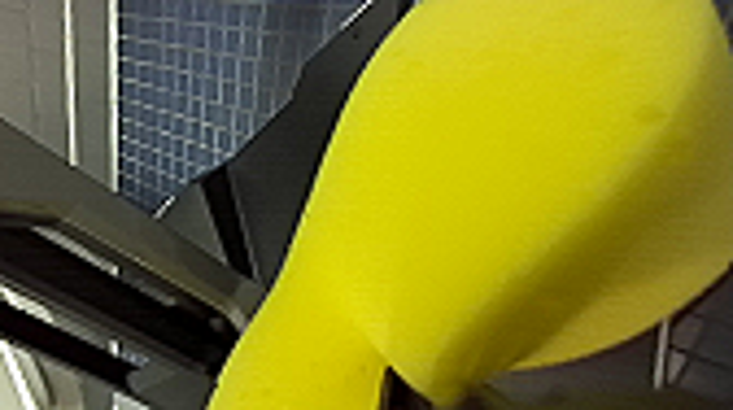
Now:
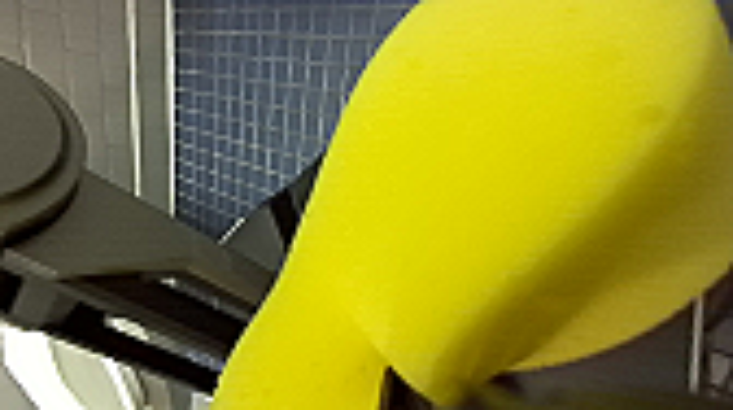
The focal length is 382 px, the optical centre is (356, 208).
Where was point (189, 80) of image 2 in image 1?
[133, 49]
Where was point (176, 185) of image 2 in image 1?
[119, 163]
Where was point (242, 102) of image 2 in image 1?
[189, 74]
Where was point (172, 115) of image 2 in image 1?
[115, 88]
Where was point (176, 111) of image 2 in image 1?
[119, 83]
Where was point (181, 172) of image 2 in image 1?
[124, 150]
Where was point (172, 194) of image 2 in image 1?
[115, 172]
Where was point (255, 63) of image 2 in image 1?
[204, 31]
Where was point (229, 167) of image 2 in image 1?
[174, 146]
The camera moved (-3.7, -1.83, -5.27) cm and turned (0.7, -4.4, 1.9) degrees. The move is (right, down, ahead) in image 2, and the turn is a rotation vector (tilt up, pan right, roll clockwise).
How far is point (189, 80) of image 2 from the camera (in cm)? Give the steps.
In image 1: (133, 49)
Lens distortion: small
Without the rotation = (133, 49) rotated by (-0.7, 4.4, -1.9) degrees = (167, 67)
Disparity in x = 167 − 189 = -22 px
Pixels from centre = 167 − 356 = -189 px
Depth = (focal length × move right − pixels from centre × move ahead) ÷ disparity = (382 × (-3.7) − (-189) × (-5.27)) ÷ (-22) = (-1413.4 − 996.03) ÷ (-22) = -2409.43 ÷ (-22) = 109.5 cm
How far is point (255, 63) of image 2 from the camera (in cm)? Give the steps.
In image 1: (204, 31)
Lens distortion: small
Without the rotation = (204, 31) rotated by (-0.7, 4.4, -1.9) degrees = (232, 46)
Disparity in x = 232 − 255 = -23 px
Pixels from centre = 232 − 356 = -124 px
Depth = (focal length × move right − pixels from centre × move ahead) ÷ disparity = (382 × (-3.7) − (-124) × (-5.27)) ÷ (-23) = (-1413.4 − 653.48) ÷ (-23) = -2066.88 ÷ (-23) = 89.9 cm
